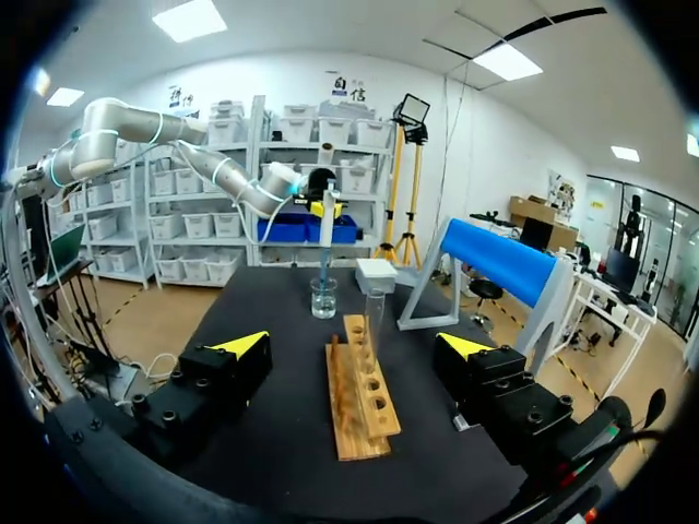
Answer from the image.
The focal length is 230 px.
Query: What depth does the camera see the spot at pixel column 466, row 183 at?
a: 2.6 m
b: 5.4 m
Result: a
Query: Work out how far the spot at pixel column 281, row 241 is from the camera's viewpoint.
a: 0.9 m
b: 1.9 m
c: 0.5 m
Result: b
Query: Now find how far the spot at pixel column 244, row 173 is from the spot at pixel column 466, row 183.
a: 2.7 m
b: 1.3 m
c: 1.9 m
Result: a
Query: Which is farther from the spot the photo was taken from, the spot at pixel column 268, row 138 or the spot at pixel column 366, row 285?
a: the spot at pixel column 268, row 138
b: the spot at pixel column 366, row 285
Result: a
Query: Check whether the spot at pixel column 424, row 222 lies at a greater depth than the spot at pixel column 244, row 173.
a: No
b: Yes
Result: b
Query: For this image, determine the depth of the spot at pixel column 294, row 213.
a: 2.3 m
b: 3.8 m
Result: a
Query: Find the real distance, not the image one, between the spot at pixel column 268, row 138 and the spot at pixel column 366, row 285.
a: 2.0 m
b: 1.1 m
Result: a
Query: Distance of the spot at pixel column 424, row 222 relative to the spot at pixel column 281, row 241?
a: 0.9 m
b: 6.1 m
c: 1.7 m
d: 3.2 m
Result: c
